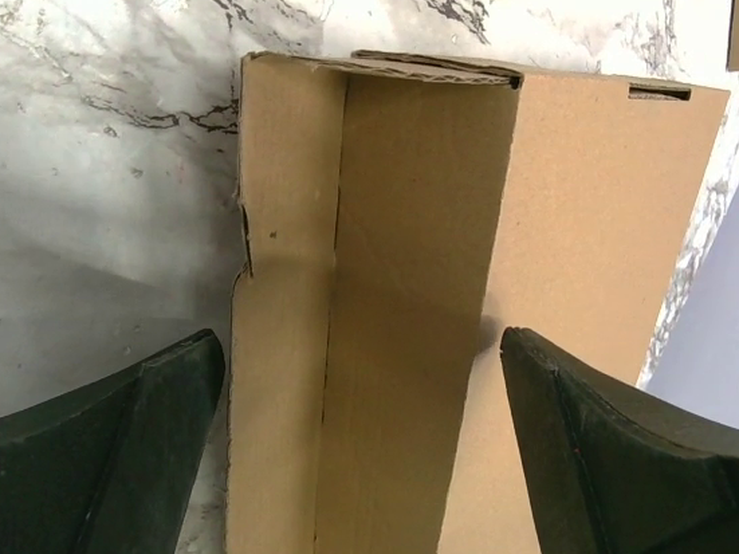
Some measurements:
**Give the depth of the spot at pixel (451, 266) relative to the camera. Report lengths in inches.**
Around 5.5 inches.

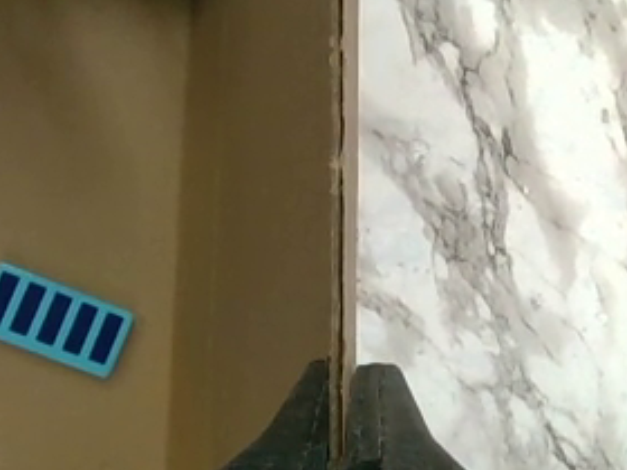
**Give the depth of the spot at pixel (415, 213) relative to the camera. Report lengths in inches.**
Around 16.8 inches.

